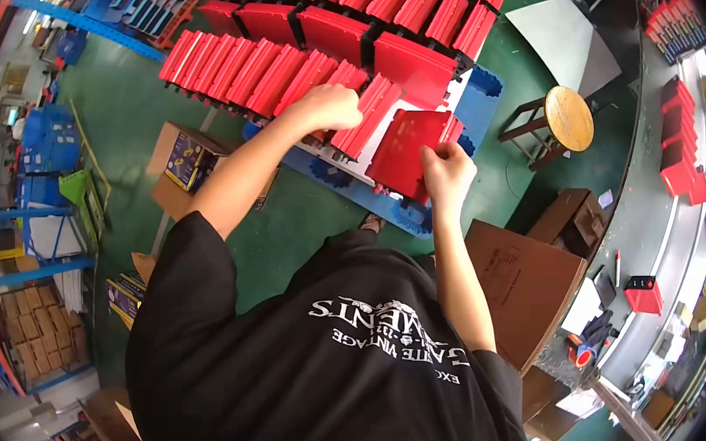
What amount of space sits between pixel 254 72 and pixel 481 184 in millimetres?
1317

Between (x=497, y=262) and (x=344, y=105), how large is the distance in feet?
3.31

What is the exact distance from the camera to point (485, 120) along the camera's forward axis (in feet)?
4.03

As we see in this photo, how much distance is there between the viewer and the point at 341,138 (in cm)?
47.0

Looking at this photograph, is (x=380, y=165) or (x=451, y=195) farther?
(x=380, y=165)

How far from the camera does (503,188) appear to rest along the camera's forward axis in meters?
1.37

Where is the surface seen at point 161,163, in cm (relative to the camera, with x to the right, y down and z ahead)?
(-100.8, -29.9, 111.8)

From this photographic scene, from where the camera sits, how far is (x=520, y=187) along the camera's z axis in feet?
4.43

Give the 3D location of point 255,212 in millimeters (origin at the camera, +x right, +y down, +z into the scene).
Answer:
(-603, -46, 1584)

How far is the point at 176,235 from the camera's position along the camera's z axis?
0.885ft

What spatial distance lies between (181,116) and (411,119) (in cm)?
193.0

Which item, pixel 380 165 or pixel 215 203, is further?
pixel 380 165

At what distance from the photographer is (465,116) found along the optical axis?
1248mm

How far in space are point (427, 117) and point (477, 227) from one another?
1.06 meters

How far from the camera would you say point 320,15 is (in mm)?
474

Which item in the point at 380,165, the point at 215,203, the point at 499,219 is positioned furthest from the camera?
the point at 499,219

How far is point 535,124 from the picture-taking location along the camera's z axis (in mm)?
1085

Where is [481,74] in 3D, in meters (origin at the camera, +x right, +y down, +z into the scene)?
(0.722, -0.807, 1.191)

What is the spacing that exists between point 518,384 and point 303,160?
1.36m

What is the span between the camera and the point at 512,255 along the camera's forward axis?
0.98 m

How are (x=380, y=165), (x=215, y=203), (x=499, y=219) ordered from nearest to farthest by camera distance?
(x=215, y=203)
(x=380, y=165)
(x=499, y=219)

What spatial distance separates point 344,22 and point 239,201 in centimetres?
44.1
